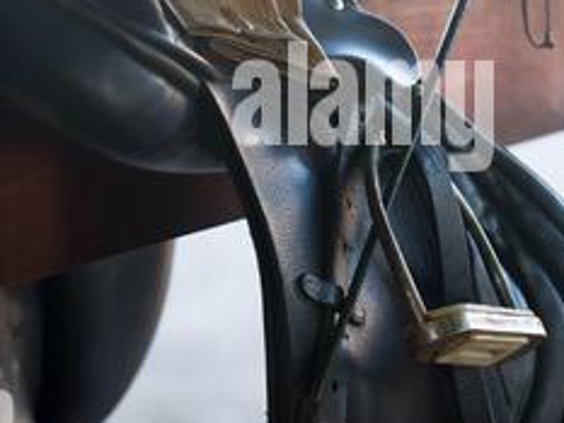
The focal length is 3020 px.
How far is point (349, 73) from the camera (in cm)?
206.0
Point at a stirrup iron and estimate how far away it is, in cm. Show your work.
Position in the image: (451, 320)
Opposite edges: (366, 163), (502, 361)
Size in the image = √((502 - 366)² + (361 - 163)²) = 240 px
Real size ≈ 14.6 cm
Depth = focal length × real size / size in the image = 3020 × 14.6 / 240 = 183.7 cm
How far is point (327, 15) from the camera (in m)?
2.150
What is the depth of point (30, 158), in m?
1.942
